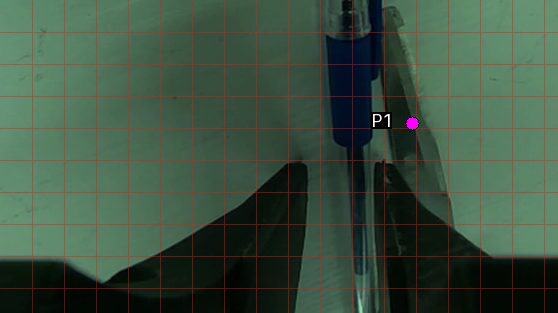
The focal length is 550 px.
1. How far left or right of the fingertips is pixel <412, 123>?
Centering the tool tip on pixel <412, 123> calls for a sideways translation of 2.0cm to the right.
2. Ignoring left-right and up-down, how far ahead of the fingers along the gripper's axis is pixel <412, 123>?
Depth-wise, along the approach, pixel <412, 123> lies in front of the fingers by 0.9cm.
